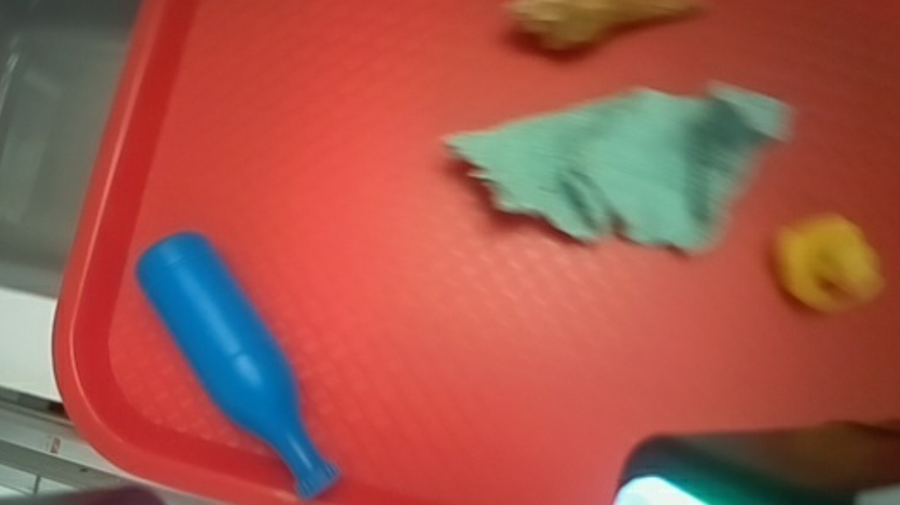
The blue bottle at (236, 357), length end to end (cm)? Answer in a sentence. The physical length of the blue bottle at (236, 357) comes to roughly 11.2 cm.
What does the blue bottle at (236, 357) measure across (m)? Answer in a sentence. A gripper closing on the blue bottle at (236, 357) needs an opening of about 0.032 m.
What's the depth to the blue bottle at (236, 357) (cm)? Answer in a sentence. In this image, the depth of the blue bottle at (236, 357) is roughly 20.8 cm.
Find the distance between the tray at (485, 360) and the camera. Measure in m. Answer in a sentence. In this image, the depth of the tray at (485, 360) is roughly 0.225 m.
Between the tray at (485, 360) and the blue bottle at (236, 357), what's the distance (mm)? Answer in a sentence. The vector from the tray at (485, 360) to the blue bottle at (236, 357) has a length of 94 mm.
